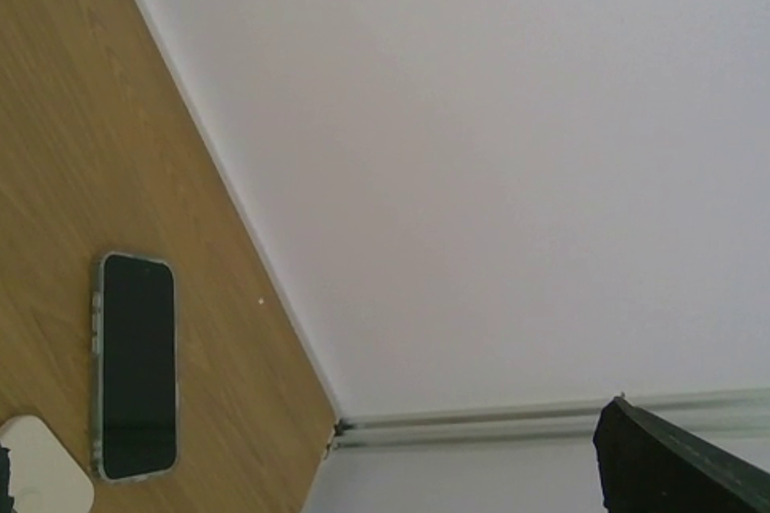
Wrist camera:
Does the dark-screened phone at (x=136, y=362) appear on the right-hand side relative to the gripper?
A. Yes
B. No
B
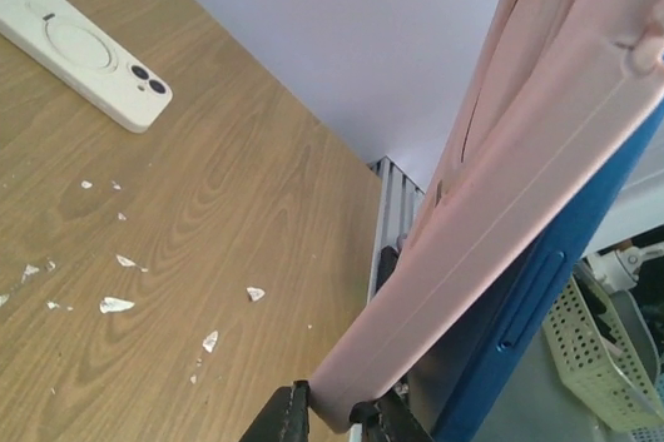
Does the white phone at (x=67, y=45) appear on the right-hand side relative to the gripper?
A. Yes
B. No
B
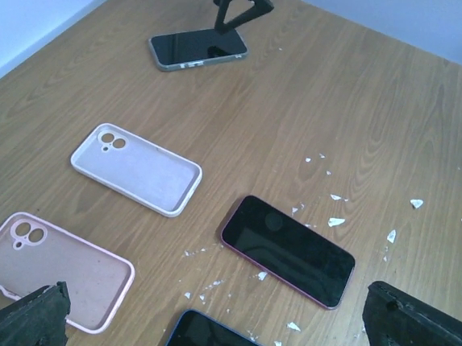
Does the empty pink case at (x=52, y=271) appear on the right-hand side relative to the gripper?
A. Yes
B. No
B
